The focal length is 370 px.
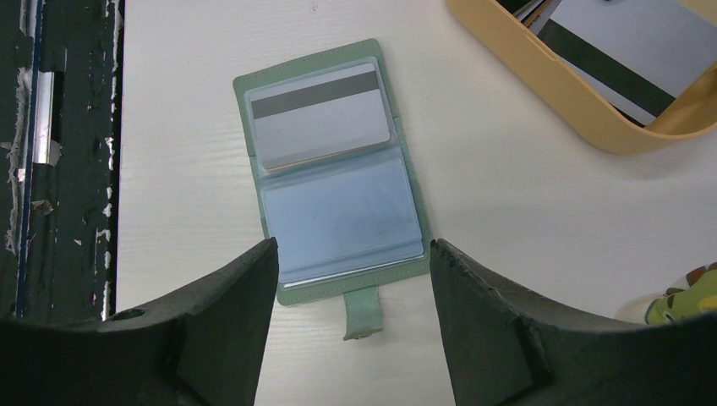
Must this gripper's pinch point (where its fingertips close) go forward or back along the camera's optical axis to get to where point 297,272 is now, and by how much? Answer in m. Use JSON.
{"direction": "forward", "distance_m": 0.079}

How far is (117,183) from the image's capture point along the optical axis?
253mm

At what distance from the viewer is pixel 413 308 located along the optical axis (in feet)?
0.748

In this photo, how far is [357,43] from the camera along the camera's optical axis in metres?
0.252

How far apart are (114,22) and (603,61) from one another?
335mm

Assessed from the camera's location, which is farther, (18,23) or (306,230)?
(18,23)

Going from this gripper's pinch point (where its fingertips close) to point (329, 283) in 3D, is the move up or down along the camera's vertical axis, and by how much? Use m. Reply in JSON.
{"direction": "down", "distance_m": 0.033}

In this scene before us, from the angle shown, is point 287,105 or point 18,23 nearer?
point 287,105

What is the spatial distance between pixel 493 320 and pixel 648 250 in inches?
8.13

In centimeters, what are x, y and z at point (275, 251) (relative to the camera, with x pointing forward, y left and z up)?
(14.2, 3.2, -1.8)

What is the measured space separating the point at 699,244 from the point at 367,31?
25.0 cm

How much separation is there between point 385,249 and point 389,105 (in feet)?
0.314

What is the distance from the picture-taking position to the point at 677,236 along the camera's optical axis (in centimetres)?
22.2

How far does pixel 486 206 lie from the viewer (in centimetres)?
23.3

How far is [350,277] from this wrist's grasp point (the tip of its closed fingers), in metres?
0.083

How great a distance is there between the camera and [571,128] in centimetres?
23.6

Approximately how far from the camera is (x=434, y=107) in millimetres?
244

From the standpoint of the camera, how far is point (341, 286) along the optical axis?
229 mm

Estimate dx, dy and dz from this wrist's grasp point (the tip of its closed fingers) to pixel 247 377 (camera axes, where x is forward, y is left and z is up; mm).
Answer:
(-43, 31, -34)

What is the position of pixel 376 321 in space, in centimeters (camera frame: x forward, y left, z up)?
(22.7, -1.2, -7.3)

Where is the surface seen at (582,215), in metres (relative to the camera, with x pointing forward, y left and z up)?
(0.228, -0.142, -0.007)

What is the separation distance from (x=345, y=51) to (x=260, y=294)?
191 mm

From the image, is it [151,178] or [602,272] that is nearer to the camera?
[602,272]

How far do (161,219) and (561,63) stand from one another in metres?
0.265

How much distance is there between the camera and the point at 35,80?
0.265 m
